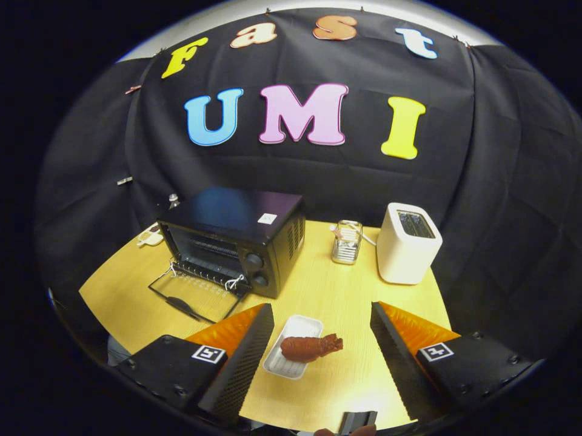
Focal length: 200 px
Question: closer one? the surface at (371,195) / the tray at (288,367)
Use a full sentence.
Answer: Out of the surface at (371,195) and the tray at (288,367), closest to the camera is the tray at (288,367).

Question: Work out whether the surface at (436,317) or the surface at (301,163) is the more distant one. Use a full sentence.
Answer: Comparing how far the surface at (436,317) and the surface at (301,163) are from the camera, the farther is the surface at (301,163).

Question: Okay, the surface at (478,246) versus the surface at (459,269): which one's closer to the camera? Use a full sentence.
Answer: Looking at the surface at (478,246) and the surface at (459,269), the camera sits closer to the surface at (478,246).

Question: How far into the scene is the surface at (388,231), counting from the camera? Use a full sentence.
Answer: Along the camera's viewing axis, the surface at (388,231) is 0.458 m out.

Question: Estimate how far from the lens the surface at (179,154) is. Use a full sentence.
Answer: Along the camera's viewing axis, the surface at (179,154) is 0.873 m out.

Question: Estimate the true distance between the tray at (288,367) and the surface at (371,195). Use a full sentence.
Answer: The surface at (371,195) lies at a distance from the tray at (288,367) of about 0.772 m.

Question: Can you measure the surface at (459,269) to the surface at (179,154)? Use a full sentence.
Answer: A straight line from the surface at (459,269) to the surface at (179,154) would be 1.588 m long.

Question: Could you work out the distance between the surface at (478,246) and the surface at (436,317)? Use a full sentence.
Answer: The actual distance between the surface at (478,246) and the surface at (436,317) is close to 0.604 m.

